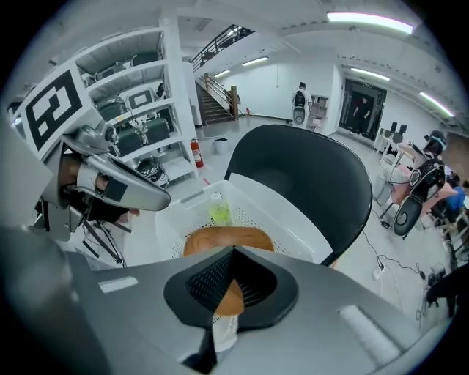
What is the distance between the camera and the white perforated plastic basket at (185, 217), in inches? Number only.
13.6
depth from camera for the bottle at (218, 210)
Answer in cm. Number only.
31.1
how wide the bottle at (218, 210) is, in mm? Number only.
59
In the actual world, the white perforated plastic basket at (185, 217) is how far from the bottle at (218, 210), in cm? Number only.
12.9
